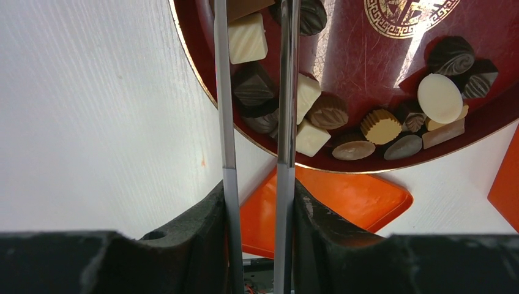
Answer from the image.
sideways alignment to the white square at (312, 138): right by 43 mm
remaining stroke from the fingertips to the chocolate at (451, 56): 87 mm
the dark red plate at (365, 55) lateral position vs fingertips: right by 77 mm
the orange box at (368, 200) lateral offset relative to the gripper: right by 129 mm
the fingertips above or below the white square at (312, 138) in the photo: below
